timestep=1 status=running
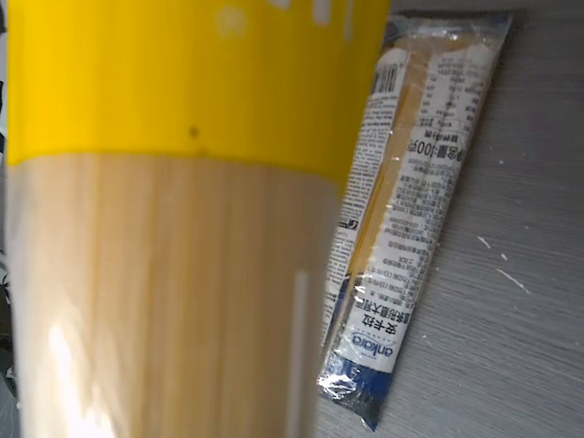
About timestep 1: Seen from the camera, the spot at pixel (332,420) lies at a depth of 34.7 cm.
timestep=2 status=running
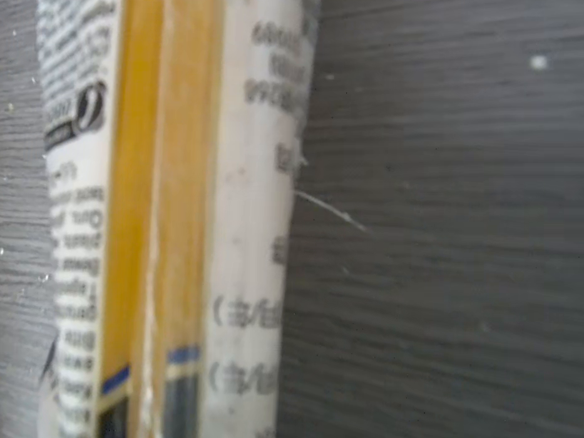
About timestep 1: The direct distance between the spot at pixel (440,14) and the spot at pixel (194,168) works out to 36.3 cm.
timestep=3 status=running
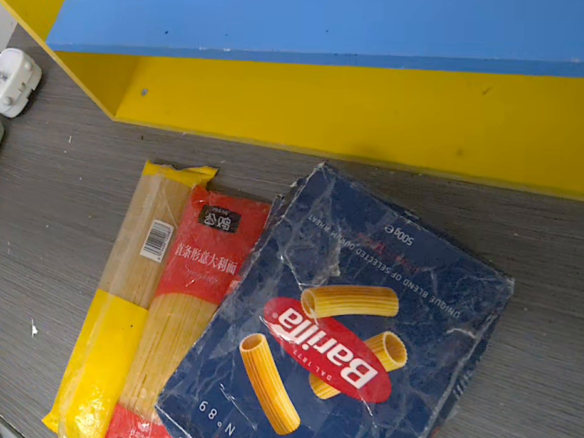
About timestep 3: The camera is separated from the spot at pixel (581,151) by 38.2 cm.
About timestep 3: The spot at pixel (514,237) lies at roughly 38.0 cm from the camera.
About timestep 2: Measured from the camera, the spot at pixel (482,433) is 11.8 cm away.
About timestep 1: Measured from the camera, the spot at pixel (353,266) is 33.1 cm away.
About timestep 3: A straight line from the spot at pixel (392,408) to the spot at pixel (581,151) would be 22.8 cm long.
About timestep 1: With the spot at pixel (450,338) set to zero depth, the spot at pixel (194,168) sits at -27.9 cm.
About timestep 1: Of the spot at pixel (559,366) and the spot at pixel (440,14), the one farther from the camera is the spot at pixel (440,14).
